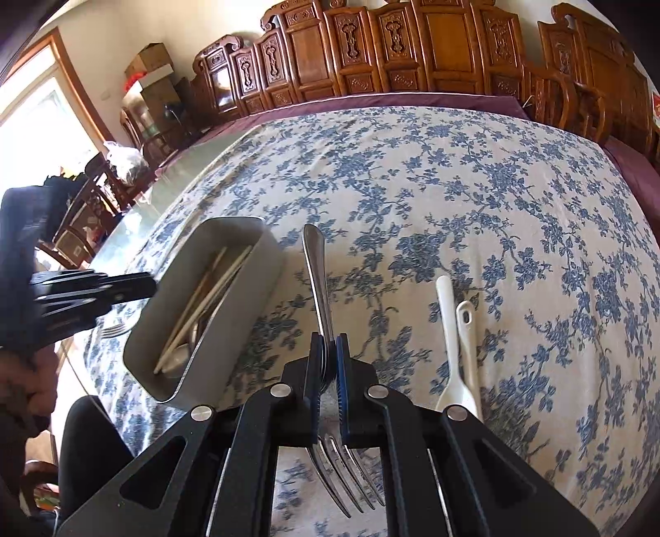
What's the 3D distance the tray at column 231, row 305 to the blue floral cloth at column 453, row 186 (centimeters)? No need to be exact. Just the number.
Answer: 29
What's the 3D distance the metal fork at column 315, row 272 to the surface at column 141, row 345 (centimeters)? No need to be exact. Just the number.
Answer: 24
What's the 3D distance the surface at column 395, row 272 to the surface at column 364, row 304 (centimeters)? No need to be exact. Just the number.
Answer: 4
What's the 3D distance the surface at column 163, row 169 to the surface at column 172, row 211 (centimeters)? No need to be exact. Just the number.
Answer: 116
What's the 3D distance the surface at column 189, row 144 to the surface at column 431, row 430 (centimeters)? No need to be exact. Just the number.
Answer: 192
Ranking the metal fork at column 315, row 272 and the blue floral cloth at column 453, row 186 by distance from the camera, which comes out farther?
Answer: blue floral cloth
